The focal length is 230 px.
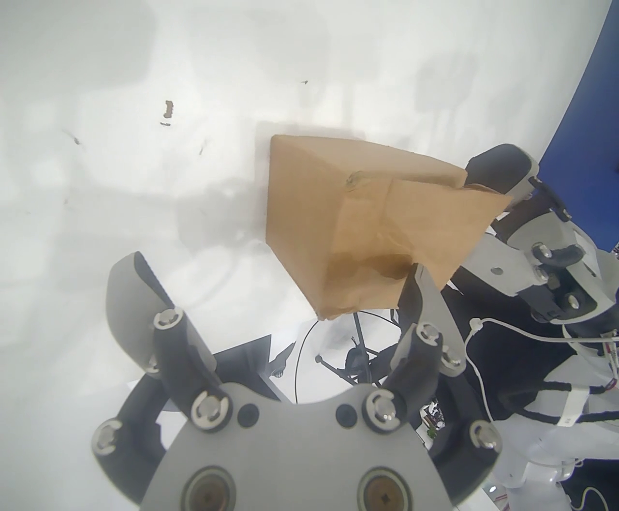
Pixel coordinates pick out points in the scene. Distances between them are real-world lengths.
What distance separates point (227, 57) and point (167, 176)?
0.222 ft

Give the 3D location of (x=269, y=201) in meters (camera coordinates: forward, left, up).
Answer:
(0.155, 0.021, 0.037)

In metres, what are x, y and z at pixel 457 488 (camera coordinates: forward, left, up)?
(0.054, -0.041, -0.060)

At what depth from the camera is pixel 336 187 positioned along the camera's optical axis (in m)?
0.090

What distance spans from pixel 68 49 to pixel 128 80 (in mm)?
24

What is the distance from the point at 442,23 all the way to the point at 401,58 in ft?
0.140

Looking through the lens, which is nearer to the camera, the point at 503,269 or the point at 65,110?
the point at 65,110

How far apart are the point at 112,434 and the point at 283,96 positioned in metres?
0.164

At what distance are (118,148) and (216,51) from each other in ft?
0.219

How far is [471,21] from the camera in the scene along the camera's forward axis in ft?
0.507

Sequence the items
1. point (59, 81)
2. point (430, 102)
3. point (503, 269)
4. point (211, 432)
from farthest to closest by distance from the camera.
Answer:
point (430, 102) → point (503, 269) → point (59, 81) → point (211, 432)

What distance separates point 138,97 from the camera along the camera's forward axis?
101 mm

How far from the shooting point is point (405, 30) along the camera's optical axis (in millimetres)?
139

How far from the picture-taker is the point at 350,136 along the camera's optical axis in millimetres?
165

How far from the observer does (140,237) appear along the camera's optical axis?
0.136 meters

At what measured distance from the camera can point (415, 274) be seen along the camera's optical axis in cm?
10.8

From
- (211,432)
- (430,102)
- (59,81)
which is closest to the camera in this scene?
(211,432)

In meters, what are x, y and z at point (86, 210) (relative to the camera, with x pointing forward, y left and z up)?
(0.116, 0.113, 0.023)

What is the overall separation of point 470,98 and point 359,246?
0.211 meters

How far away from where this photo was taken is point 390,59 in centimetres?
14.6

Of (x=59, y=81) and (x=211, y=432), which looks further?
(x=59, y=81)

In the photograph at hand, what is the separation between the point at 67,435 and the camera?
7.83 inches
